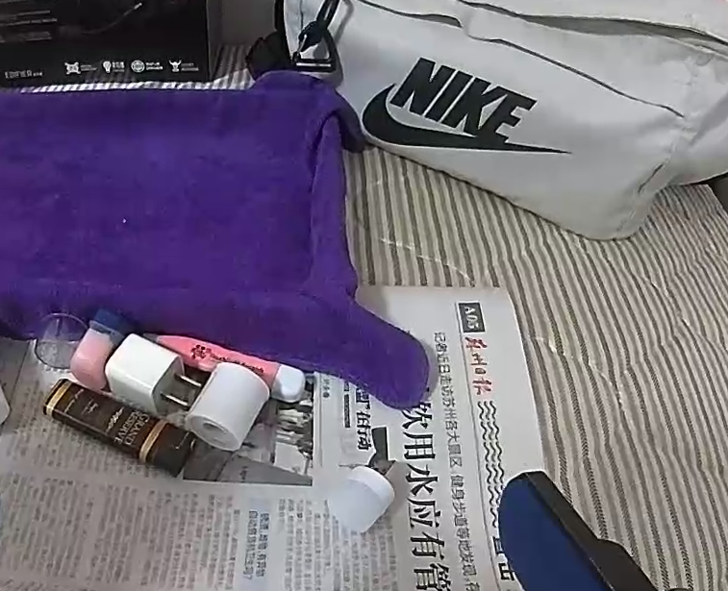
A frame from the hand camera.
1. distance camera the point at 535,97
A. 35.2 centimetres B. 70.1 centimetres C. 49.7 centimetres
A. 35.2 centimetres
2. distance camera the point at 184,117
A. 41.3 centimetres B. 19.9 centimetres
A. 41.3 centimetres
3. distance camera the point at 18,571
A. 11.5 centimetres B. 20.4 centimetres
B. 20.4 centimetres
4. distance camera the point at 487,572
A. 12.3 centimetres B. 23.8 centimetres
B. 23.8 centimetres
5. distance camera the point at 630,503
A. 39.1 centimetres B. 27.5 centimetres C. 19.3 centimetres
B. 27.5 centimetres
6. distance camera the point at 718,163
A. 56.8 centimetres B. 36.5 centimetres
B. 36.5 centimetres
